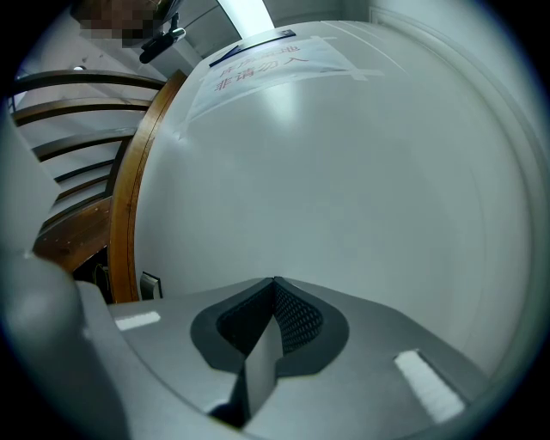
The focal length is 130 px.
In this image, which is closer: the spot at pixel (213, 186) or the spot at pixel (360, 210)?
the spot at pixel (360, 210)
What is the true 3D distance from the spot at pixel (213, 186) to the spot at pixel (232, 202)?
1.5 inches
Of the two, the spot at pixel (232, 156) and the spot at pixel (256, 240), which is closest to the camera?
the spot at pixel (256, 240)
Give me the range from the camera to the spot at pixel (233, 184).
5.2 inches
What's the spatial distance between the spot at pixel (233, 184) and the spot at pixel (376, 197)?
5.4 inches
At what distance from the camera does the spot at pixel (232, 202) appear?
5.1 inches
